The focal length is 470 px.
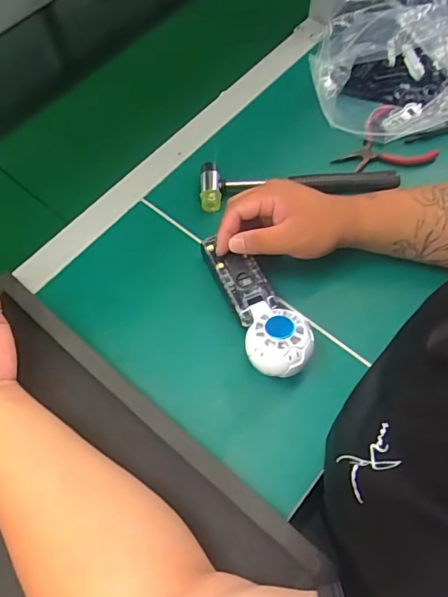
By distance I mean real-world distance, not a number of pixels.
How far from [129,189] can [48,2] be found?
474mm

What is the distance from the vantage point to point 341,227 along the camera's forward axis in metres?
0.466

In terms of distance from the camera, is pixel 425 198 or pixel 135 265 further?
pixel 135 265

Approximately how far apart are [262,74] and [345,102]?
0.411ft

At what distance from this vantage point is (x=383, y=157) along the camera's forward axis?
0.587 metres

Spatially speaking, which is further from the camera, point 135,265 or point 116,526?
point 135,265

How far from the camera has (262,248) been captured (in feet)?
1.536

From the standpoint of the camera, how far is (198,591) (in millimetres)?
311

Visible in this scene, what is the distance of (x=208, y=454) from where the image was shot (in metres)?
0.434

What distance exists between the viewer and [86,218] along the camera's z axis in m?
0.565

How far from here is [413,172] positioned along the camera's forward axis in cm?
59.3

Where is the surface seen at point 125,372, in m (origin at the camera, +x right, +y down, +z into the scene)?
(-0.099, 0.074, 0.470)

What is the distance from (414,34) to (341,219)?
0.299m

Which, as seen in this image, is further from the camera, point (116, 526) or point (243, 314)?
point (243, 314)

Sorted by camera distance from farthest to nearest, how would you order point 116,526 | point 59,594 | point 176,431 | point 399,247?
1. point 399,247
2. point 176,431
3. point 116,526
4. point 59,594

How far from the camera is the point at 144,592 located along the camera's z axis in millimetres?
316

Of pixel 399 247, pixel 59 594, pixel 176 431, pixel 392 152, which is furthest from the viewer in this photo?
pixel 392 152

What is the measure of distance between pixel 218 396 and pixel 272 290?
12.2 centimetres

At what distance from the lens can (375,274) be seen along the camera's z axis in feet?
1.700

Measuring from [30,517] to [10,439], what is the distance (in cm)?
6.3

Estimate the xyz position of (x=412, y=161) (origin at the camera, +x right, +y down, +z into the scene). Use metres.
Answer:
(0.233, -0.170, 0.579)

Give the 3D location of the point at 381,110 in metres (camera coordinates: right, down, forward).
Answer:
(0.207, -0.247, 0.614)

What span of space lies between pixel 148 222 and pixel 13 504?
0.328 m
